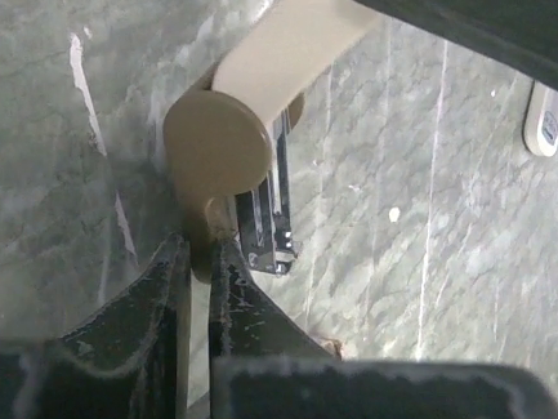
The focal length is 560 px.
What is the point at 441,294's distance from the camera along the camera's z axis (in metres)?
0.27

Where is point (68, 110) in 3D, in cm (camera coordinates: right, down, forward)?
(-5.2, -2.4, 13.1)

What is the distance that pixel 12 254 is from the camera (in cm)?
12.6

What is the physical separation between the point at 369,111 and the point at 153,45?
97 mm

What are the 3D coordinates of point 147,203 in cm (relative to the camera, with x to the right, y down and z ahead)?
(-3.6, -0.2, 15.0)

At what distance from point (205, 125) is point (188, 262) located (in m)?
0.03

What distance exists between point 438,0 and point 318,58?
27mm

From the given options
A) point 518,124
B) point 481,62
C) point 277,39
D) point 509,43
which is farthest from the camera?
point 518,124

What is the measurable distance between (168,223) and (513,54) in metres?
0.10

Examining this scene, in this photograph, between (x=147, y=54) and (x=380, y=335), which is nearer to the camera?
(x=147, y=54)

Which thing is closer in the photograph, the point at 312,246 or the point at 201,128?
the point at 201,128

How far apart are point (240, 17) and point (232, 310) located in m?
0.10

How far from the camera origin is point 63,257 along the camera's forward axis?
0.443 feet

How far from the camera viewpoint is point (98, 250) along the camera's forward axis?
14.2cm

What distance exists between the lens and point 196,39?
155 mm

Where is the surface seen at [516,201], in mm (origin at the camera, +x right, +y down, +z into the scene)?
(129, -5, 316)

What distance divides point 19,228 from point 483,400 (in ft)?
0.39

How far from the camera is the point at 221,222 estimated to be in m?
0.14

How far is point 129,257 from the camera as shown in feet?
0.49

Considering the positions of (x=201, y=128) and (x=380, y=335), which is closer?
(x=201, y=128)

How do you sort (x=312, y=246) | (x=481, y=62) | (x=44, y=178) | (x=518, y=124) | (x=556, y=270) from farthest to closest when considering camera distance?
(x=556, y=270) > (x=518, y=124) > (x=481, y=62) > (x=312, y=246) > (x=44, y=178)

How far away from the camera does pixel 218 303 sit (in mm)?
98

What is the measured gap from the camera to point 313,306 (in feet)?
0.67
